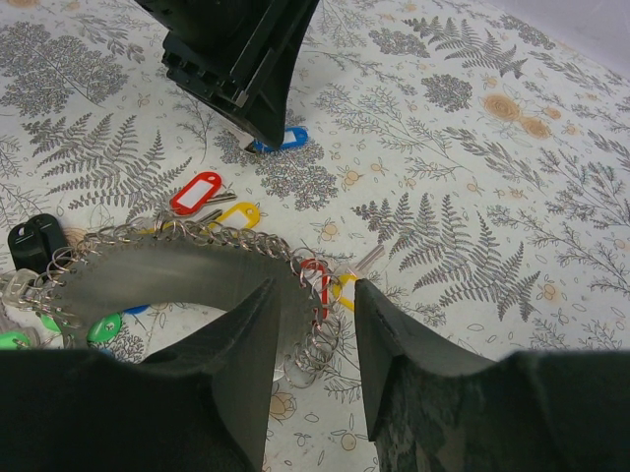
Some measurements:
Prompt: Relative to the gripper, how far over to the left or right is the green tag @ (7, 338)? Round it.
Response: 19 centimeters left, approximately.

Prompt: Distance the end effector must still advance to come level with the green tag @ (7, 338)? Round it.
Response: That'd be 2 centimeters.

